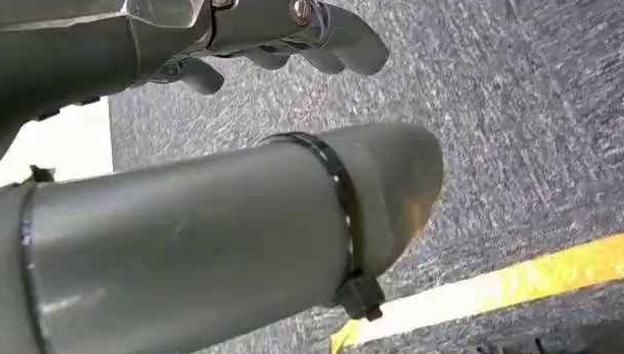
**the camera and the point at (456,273) more than 10 in apart? Yes or no?**
yes

**What is the Euclidean distance between the point at (478,79) and the point at (473,109)? Use a full sentence.**
The distance of the point at (478,79) from the point at (473,109) is about 1.7 in.

**please estimate depth for the point at (457,85)
Use a full sentence.**
From the viewpoint of this photo, the point at (457,85) is 26.2 in away.

**closer one? the point at (199,143) / the point at (540,82)
Use a full sentence.**
In the depth comparison of the point at (199,143) and the point at (540,82), the closer one is the point at (540,82).

